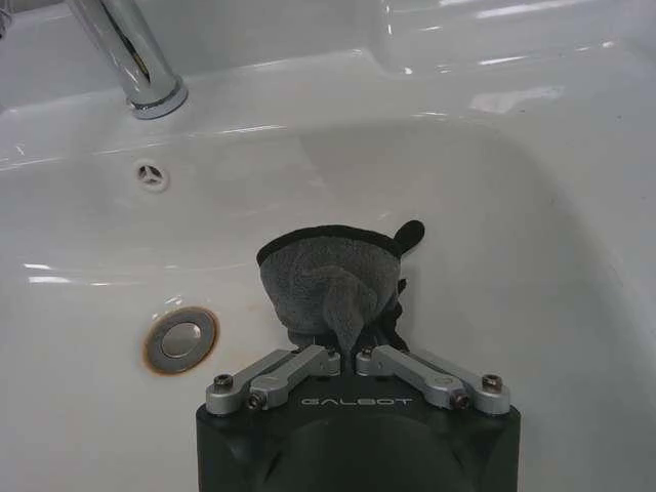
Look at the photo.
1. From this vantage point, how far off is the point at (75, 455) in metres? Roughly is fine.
0.28 m
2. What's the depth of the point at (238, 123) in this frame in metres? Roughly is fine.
0.30 m
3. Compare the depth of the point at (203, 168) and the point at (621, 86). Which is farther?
The point at (203, 168)
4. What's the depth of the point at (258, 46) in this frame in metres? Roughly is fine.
0.33 m
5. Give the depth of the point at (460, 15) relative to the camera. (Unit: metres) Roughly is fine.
0.29 m
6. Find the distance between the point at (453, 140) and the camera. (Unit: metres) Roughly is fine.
0.26 m
